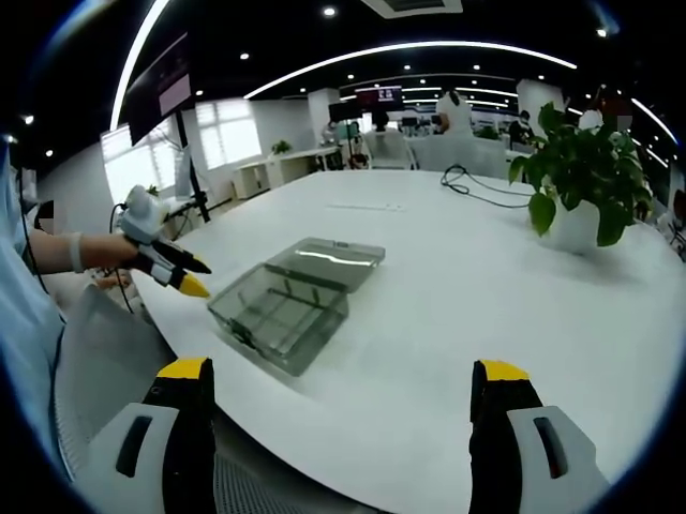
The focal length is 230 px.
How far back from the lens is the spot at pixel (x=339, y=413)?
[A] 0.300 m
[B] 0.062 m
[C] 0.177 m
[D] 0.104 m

[C] 0.177 m

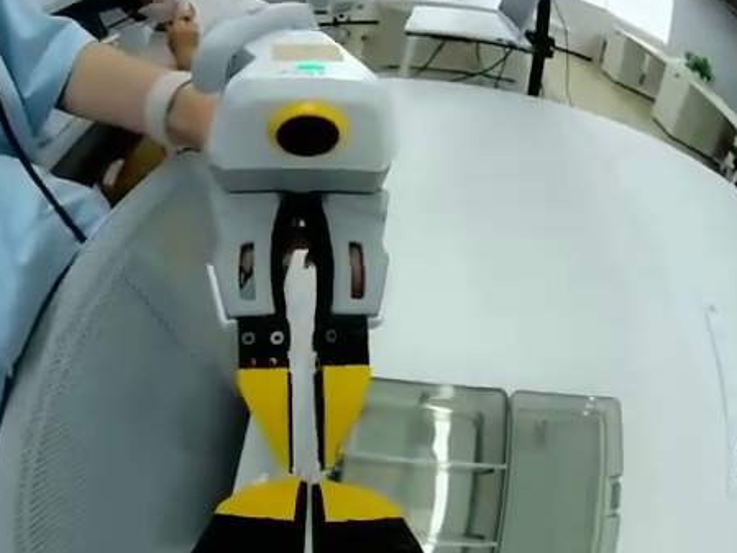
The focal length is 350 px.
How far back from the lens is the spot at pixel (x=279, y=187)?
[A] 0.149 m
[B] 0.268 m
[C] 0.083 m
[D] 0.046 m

[A] 0.149 m

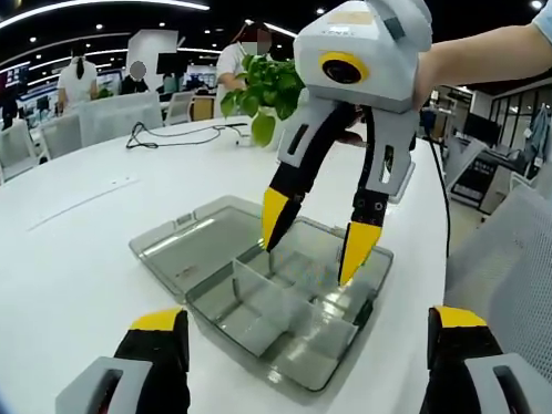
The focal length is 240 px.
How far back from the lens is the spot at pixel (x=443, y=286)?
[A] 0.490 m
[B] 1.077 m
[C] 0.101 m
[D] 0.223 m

[D] 0.223 m

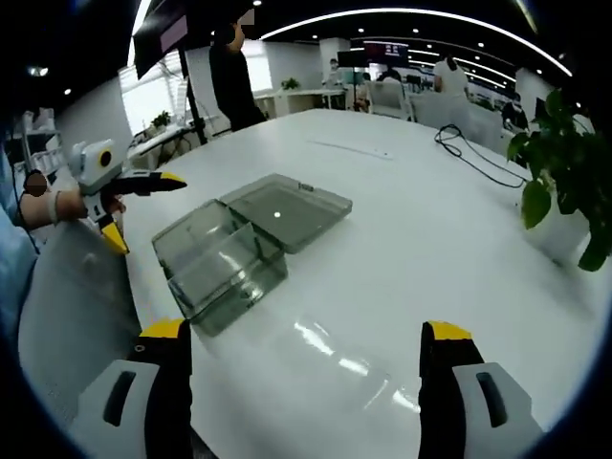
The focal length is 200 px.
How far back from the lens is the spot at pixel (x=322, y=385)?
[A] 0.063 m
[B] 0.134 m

[B] 0.134 m

